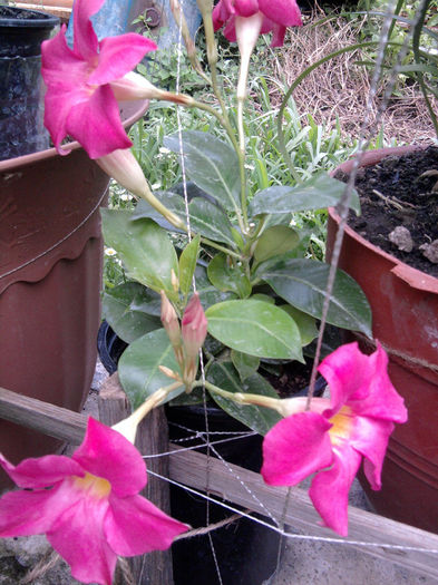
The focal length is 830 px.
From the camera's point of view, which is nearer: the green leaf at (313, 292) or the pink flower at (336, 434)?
Looking at the green leaf at (313, 292) and the pink flower at (336, 434), what sits nearer the lens is the pink flower.
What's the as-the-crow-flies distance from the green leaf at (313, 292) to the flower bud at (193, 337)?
Measured in 3D, the distance from the green leaf at (313, 292) to the flower bud at (193, 337) is 17.1 cm.
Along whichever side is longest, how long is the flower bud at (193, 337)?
A ruler laid along the flower bud at (193, 337) would read about 5.6 cm.
